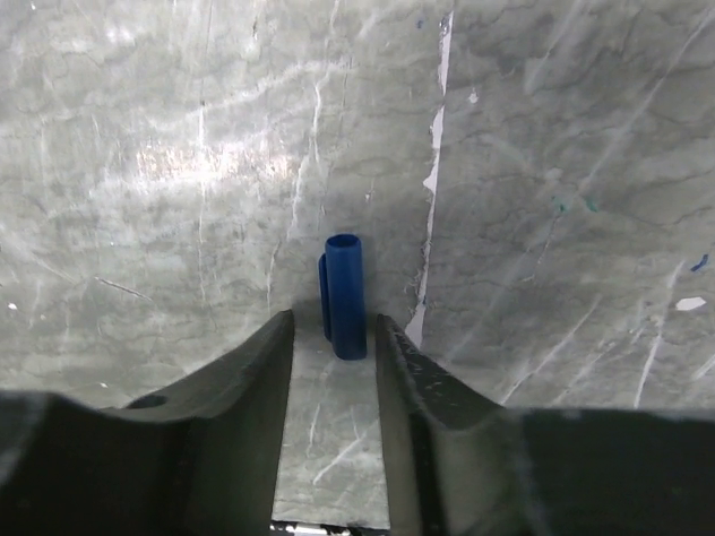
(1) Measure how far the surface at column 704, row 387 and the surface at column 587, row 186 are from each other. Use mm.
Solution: 92 millimeters.
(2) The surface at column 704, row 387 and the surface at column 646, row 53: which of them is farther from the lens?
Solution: The surface at column 704, row 387.
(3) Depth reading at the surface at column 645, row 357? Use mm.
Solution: 151 millimeters.
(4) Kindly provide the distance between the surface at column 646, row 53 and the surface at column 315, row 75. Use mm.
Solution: 83 millimeters.
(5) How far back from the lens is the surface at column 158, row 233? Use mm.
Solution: 142 millimeters.
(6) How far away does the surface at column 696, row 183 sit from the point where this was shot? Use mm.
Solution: 122 millimeters.
